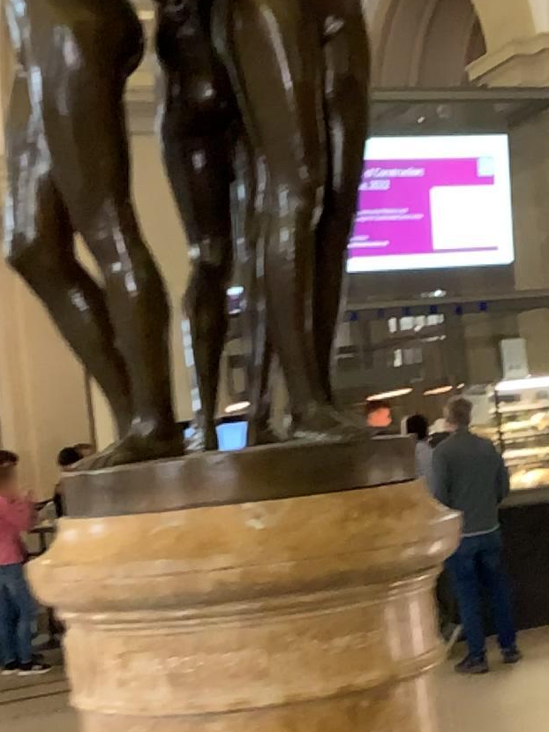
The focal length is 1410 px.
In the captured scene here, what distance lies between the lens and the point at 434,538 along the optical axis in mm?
1652

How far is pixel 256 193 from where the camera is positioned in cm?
166

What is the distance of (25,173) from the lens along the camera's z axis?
173 cm

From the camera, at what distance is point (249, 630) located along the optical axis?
5.14ft

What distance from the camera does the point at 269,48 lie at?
166 cm

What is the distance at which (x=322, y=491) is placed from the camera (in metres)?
1.60

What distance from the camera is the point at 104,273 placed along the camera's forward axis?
5.62 ft

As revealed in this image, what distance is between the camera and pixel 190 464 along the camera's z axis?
1.66 m

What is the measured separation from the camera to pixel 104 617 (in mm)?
1603

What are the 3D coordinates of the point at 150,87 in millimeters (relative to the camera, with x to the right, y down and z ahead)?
(-149, -337, 1755)
